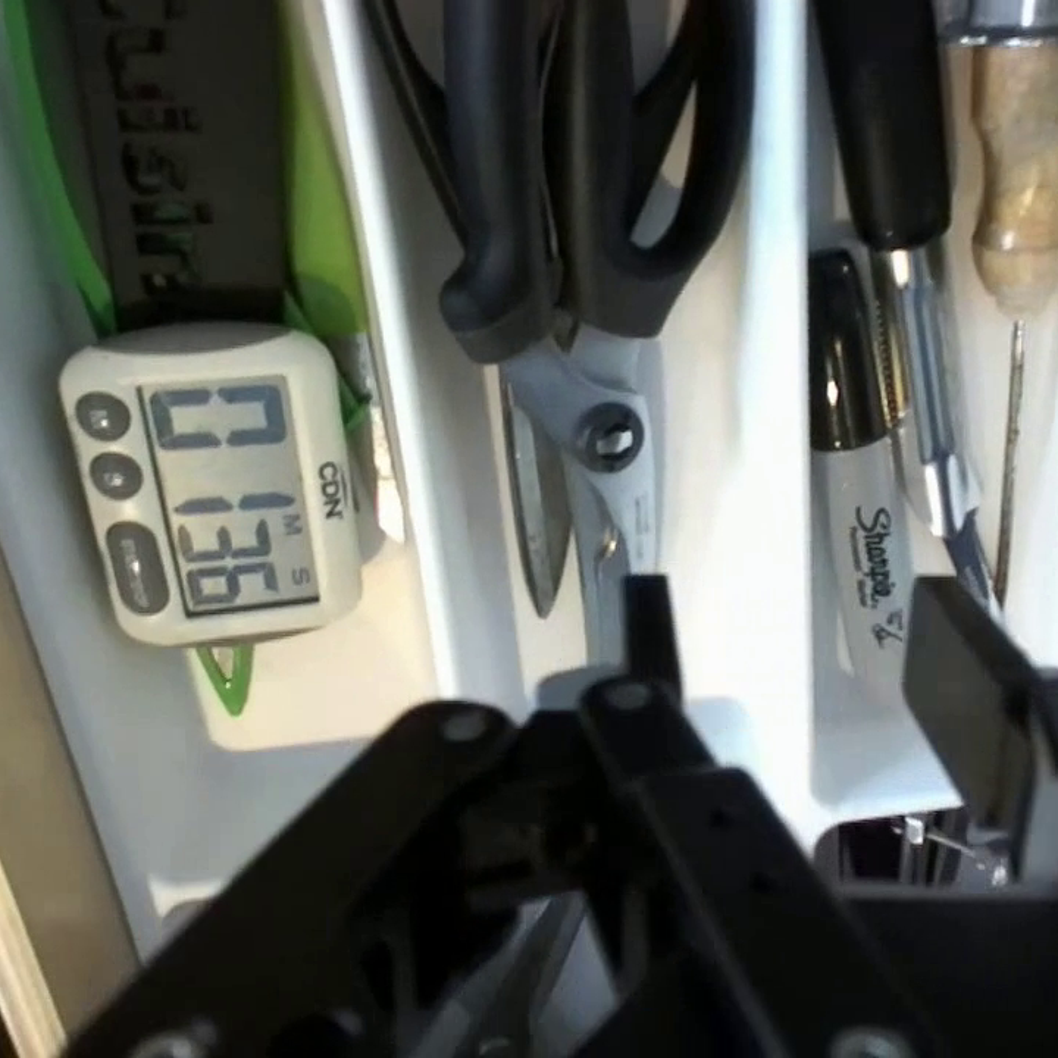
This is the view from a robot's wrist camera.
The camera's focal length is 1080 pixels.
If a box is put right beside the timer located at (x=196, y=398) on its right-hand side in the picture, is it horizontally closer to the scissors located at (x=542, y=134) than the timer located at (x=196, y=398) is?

yes

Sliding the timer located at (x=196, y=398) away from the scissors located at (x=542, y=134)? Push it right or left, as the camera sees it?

left

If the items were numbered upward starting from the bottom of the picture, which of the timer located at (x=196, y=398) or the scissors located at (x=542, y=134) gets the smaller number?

the timer

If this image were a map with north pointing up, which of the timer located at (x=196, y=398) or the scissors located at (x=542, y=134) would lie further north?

the scissors

